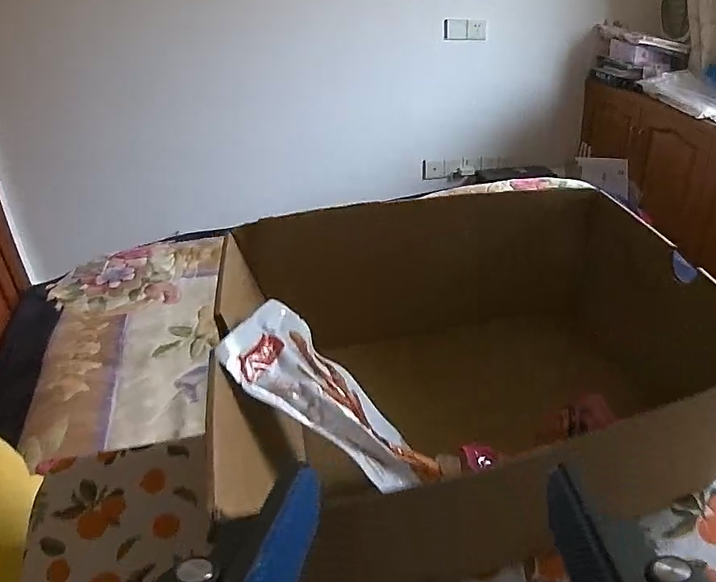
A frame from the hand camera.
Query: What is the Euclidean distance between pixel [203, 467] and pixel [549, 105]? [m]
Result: 2.11 meters
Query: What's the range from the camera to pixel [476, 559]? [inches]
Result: 9 inches
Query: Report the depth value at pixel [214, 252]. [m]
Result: 1.13 meters
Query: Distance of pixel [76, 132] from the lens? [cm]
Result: 162 centimeters
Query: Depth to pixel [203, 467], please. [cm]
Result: 32 centimeters
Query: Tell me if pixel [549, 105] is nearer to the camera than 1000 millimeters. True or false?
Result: false
